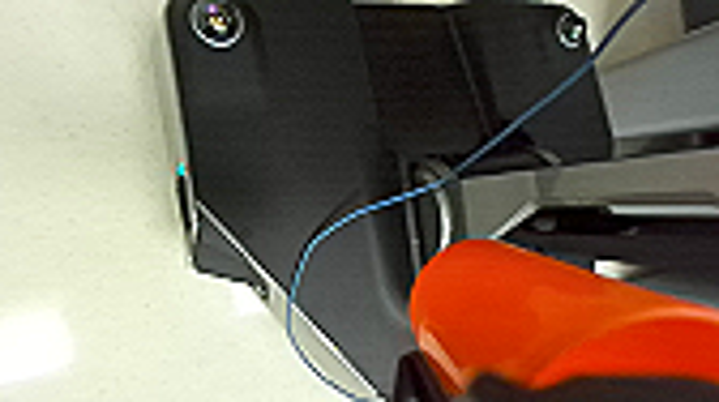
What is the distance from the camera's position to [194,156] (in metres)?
0.406

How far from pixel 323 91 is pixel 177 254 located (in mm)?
411

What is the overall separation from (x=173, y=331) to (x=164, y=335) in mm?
14

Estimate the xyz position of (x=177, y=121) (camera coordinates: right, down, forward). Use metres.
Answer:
(-0.191, -0.084, 0.408)

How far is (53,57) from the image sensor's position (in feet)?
2.027

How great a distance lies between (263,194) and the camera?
42.1 cm

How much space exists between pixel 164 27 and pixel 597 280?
46.0 cm

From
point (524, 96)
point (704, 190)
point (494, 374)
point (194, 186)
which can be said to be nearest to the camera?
point (494, 374)

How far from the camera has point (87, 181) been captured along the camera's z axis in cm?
63.0

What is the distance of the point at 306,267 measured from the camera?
42.1 centimetres

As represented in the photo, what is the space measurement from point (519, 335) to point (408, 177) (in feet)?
1.071

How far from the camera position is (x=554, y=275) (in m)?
0.127

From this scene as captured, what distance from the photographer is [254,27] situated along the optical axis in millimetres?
441

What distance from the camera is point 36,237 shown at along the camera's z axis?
606 millimetres

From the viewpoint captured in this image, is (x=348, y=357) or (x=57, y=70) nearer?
(x=348, y=357)

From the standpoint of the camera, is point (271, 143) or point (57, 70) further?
point (57, 70)

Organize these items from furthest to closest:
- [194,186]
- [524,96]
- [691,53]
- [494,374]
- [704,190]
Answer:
[691,53], [524,96], [194,186], [704,190], [494,374]

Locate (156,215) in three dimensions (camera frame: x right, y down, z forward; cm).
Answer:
(-34.6, 2.5, 66.1)

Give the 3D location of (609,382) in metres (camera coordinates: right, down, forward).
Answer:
(0.049, 0.036, 0.076)

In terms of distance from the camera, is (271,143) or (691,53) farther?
(691,53)

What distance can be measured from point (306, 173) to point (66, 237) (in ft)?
1.490

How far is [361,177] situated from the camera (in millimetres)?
455

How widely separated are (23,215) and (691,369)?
78.7 cm
